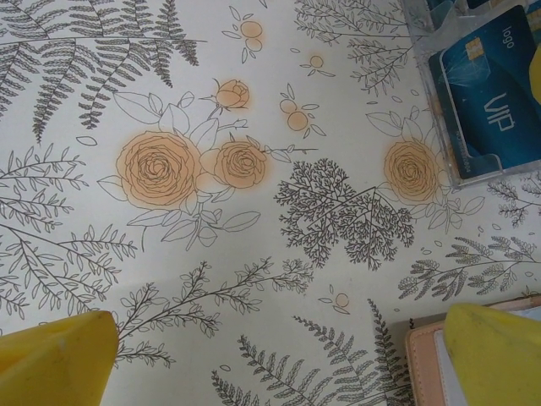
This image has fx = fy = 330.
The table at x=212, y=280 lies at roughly 161 millimeters from the camera.
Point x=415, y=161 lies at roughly 205 millimeters from the camera.
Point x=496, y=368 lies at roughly 73 millimeters from the camera.
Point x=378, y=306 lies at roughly 180 millimeters from the camera.
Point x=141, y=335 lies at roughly 148 millimeters from the camera.
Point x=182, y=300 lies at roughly 155 millimeters from the camera.
